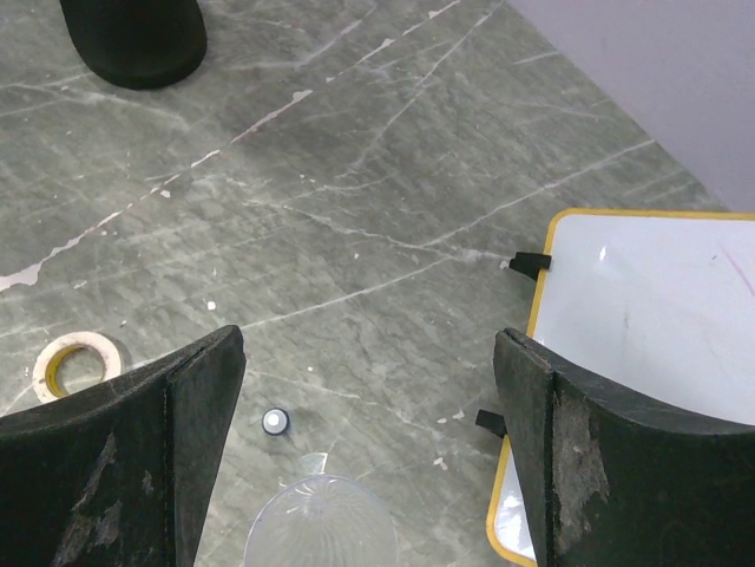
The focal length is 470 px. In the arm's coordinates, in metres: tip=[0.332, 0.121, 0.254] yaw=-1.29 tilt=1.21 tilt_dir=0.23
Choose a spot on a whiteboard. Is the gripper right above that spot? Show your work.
Whiteboard: at (643, 319)
Spot straight below the gripper: (335, 396)
Error right in the image ≈ 0.236 m
Error up in the image ≈ 0.058 m
Image right, in the arm's axes = (cos(yaw), sin(yaw)) = (cos(-1.29), sin(-1.29)) = (0.277, -0.961)
Image up, in the arm's axes = (-sin(yaw), cos(yaw)) = (0.961, 0.277)
Move = error right × image right + error up × image up = 0.236 × (0.277, -0.961) + 0.058 × (0.961, 0.277) = (0.121, -0.211) m
Target = tip + move = (0.332, 0.121) + (0.121, -0.211) = (0.453, -0.090) m
Distance to move = √(0.121² + (-0.211)²) = 0.243 m
Lined up (within 0.02 m)? 0.243 ≥ 0.02, so no
